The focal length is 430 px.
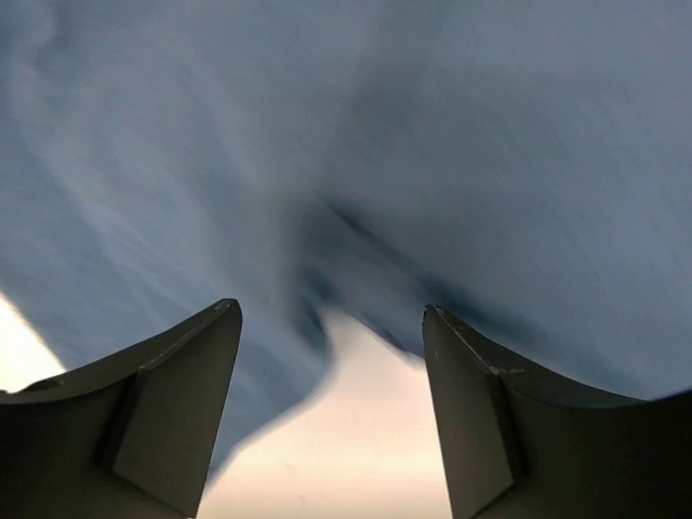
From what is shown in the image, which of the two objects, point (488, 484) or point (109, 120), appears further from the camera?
point (109, 120)

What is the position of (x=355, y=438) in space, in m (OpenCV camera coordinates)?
(0.009, 0.164, 0.396)

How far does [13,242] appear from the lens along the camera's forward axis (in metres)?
0.32

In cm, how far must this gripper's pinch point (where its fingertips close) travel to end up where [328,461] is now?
30.4

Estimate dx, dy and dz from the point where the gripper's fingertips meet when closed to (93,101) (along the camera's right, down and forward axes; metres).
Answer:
(-0.174, -0.133, 0.151)

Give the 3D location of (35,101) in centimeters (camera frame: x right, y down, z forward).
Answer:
(-22.0, -11.5, 29.8)

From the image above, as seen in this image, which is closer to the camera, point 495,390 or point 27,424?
point 27,424

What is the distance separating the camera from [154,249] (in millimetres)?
335

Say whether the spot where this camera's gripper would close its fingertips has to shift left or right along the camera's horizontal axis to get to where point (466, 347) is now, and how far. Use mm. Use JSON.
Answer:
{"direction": "right", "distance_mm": 34}

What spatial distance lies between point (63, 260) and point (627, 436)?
15.07 inches

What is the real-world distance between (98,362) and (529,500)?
8.6cm

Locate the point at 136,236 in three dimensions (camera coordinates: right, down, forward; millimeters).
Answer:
(-164, -21, 331)

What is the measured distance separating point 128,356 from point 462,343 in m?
0.08

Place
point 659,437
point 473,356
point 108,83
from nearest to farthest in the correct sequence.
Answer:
point 659,437 → point 473,356 → point 108,83

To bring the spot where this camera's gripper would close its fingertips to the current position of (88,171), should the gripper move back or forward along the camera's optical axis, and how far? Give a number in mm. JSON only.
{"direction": "forward", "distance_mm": 165}

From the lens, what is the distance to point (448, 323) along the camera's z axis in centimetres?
11.7

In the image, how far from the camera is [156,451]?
85 mm

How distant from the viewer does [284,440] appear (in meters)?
0.39

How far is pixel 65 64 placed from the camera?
29.2 cm

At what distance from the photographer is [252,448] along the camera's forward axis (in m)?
0.39

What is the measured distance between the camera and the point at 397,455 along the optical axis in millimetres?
405

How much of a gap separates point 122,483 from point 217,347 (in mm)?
53

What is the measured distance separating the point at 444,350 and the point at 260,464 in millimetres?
342

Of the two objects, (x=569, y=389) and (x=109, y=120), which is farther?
(x=109, y=120)

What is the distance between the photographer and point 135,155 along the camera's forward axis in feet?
1.03

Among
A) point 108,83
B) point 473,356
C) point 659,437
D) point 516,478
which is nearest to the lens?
point 659,437
